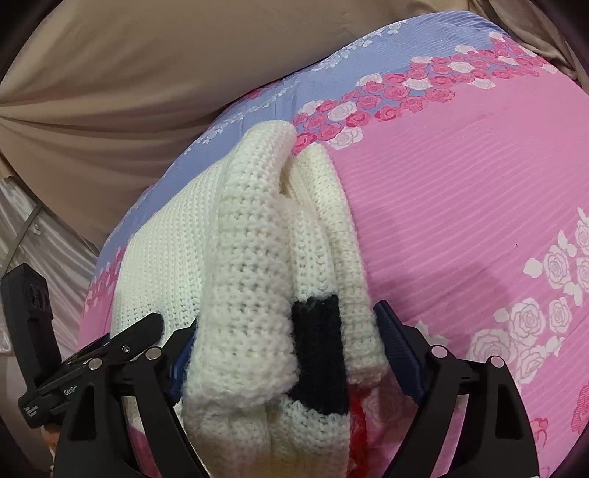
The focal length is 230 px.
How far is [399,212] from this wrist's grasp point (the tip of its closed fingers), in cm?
9.2

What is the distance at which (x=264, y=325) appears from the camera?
7.5cm

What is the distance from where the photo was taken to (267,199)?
0.095 metres

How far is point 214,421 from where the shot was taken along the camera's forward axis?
2.43 inches

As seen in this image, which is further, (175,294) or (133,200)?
(133,200)

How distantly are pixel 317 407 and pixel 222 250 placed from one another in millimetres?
71

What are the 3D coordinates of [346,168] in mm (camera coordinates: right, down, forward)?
(44, -69, 185)

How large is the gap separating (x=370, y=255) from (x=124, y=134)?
674 mm

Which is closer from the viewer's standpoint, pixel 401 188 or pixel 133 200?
pixel 401 188

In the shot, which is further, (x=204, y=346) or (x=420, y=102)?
(x=420, y=102)

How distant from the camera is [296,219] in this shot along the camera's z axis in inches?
4.14

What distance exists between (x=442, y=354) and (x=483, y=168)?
5.38 inches

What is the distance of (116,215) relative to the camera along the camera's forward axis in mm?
641

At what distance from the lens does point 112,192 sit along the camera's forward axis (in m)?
0.569

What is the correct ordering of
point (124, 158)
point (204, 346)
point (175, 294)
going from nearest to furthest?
point (204, 346) < point (175, 294) < point (124, 158)

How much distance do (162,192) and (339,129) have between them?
405 mm

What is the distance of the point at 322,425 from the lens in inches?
2.68

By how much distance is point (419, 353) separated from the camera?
0.070 m

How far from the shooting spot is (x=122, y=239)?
0.500 meters

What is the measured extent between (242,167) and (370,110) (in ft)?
0.630

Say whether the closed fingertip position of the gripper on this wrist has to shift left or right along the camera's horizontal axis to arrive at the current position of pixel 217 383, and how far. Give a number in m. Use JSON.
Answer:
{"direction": "left", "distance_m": 0.027}

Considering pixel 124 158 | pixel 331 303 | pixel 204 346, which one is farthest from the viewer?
pixel 124 158

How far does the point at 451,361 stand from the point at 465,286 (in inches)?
2.04

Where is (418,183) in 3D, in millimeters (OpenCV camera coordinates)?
(88, -46, 142)

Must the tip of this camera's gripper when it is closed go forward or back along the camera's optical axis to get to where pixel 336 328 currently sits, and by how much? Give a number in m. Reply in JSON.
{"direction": "back", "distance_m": 0.043}

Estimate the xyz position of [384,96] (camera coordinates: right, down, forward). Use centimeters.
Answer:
(10.4, -17.6, 20.7)

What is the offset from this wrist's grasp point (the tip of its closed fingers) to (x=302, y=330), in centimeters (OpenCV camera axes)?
(0.2, -0.4, -4.5)
